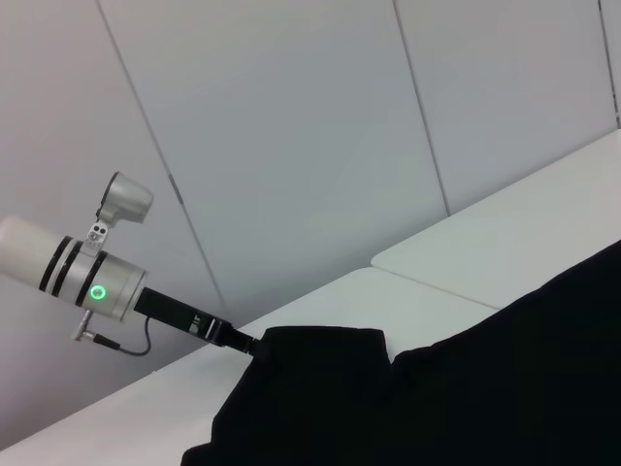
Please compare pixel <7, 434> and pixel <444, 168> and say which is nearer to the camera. Pixel <7, 434>.
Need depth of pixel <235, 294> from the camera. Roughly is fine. 86 cm.
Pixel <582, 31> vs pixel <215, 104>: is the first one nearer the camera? No.
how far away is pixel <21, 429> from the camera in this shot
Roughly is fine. 79 cm.
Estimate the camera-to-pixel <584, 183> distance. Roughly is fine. 87 cm.
